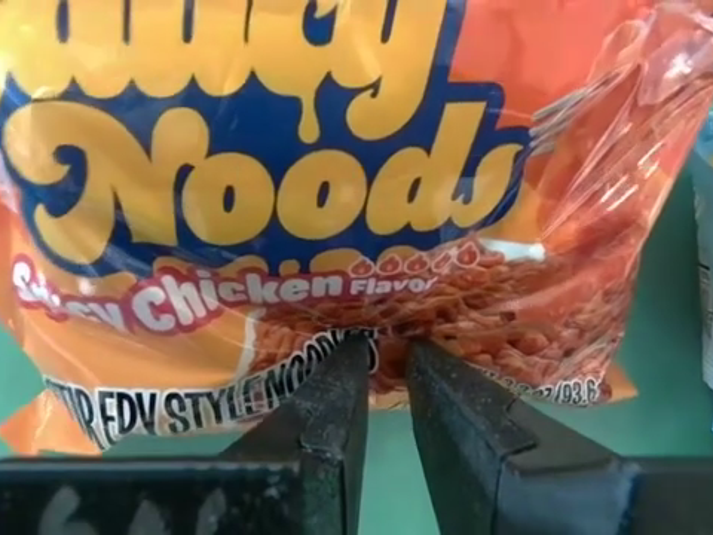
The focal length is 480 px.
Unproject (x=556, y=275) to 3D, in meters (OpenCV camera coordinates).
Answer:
(0.039, 0.002, 0.095)

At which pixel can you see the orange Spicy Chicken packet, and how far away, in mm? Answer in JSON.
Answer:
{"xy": [309, 177], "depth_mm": 73}

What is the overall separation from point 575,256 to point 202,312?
0.070 metres

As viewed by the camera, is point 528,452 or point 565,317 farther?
point 565,317

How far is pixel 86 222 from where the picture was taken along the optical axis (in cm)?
7.3

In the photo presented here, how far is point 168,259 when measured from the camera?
0.078 m

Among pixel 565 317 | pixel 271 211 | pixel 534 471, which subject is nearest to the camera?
pixel 534 471

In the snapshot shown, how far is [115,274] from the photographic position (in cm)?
7.8

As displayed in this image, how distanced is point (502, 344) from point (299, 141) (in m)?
0.060

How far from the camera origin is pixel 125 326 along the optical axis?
0.084 m

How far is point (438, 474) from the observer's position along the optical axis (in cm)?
8.2

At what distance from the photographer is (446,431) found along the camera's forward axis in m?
0.077

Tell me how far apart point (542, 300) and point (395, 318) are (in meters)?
0.030

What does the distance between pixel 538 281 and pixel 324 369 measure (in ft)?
0.147

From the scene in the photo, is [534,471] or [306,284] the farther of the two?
[306,284]

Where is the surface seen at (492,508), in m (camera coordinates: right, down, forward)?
(0.017, 0.031, 0.061)

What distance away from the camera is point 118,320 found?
0.083m

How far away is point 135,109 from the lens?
0.066 meters
